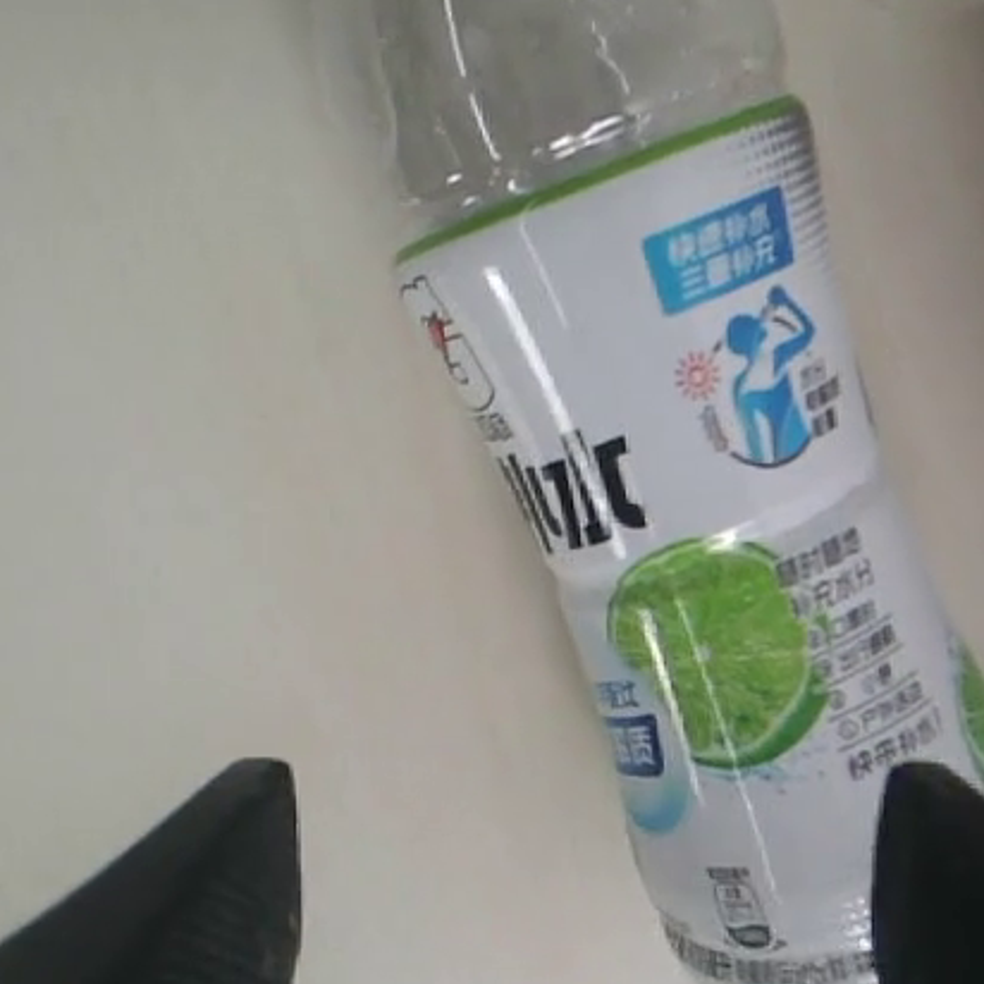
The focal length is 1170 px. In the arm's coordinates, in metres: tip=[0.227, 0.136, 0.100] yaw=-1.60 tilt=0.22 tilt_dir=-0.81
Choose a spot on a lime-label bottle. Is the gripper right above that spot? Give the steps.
Lime-label bottle: pixel (708, 591)
Going straight down, the gripper lands at: (491, 571)
Offset right in the image ≈ 0.027 m
Offset up in the image ≈ 0.012 m
Image right, in the arm's axes = (cos(yaw), sin(yaw)) = (cos(-1.60), sin(-1.60)) = (-0.029, -1.000)
Image up, in the arm's axes = (-sin(yaw), cos(yaw)) = (1.000, -0.029)
Move = offset right · image right + offset up · image up = 0.027 · (-0.029, -1.000) + 0.012 · (1.000, -0.029) = (0.011, -0.027) m
Goal = tip + move = (0.227, 0.136) + (0.011, -0.027) = (0.238, 0.109) m
Distance to move = √(0.011² + (-0.027)²) = 0.029 m
Lined up (within 0.02 m)? 0.029 ≥ 0.02, so no
